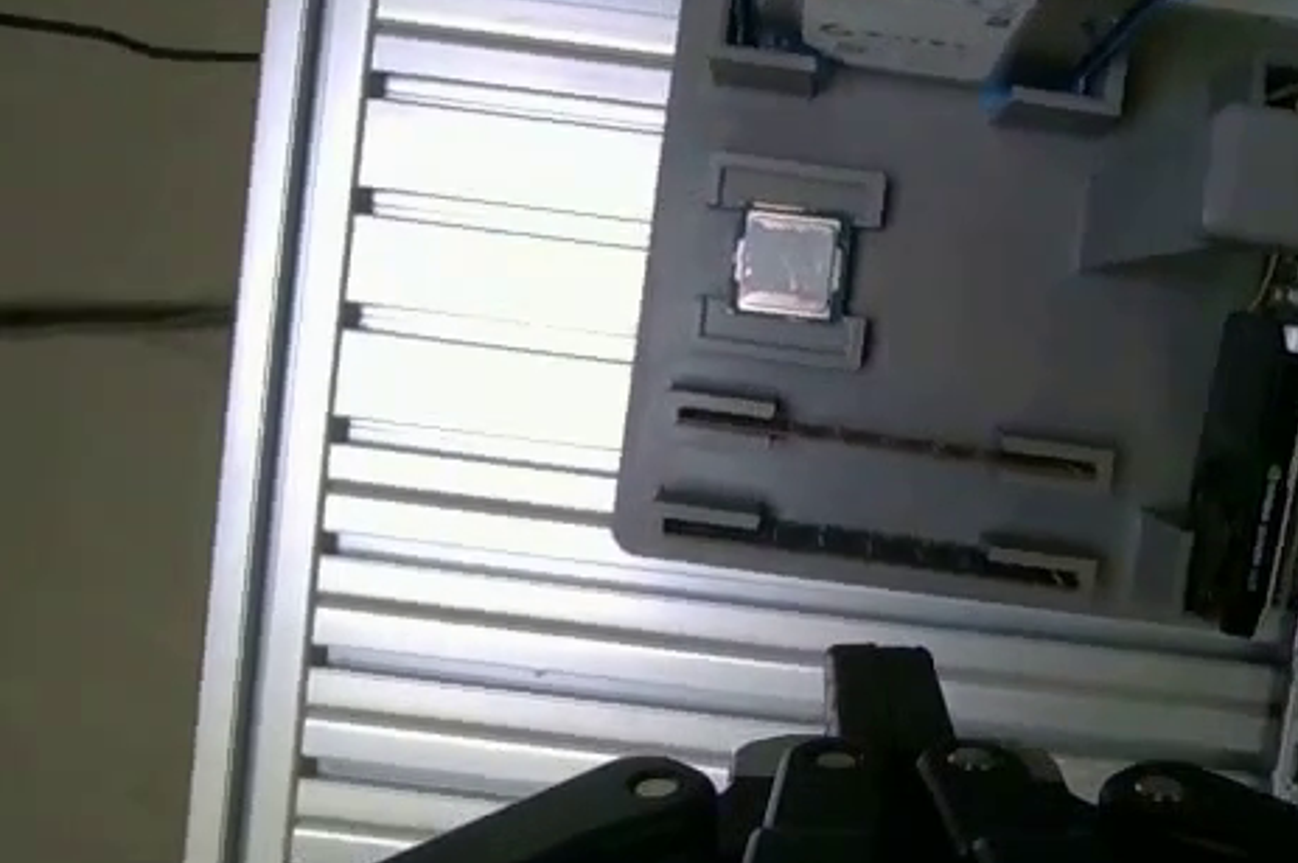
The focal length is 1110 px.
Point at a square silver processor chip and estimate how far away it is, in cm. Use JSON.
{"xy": [789, 253], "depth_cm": 35.7}
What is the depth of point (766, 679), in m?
0.385
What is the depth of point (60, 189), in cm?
115.9
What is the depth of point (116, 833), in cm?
120.4
